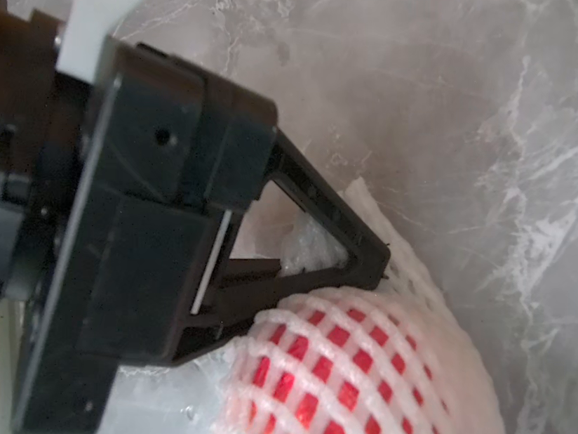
Please tell me the depth of the surface at (297, 357) as seen from the camera. Give it in inches. Return JSON.
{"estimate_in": 4.2}
hey which is further back, the surface at (158, 175) or the surface at (508, 267)
Return JSON.
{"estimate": "surface at (508, 267)"}
Range to the surface at (57, 301) in inches? Return JSON.
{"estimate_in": 3.1}
More than 3 in between the camera and the surface at (494, 363)? Return JSON.
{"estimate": true}
Please determine whether the surface at (514, 287) is closer to the camera than the surface at (533, 74). Return JSON.
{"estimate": true}
I'm wondering how far the surface at (533, 74) is from the surface at (514, 287). Give it in inches. Return JSON.
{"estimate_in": 3.1}
What is the distance between the surface at (158, 175) and the surface at (494, 363), measured point to point in inches? Return JSON.
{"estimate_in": 4.8}
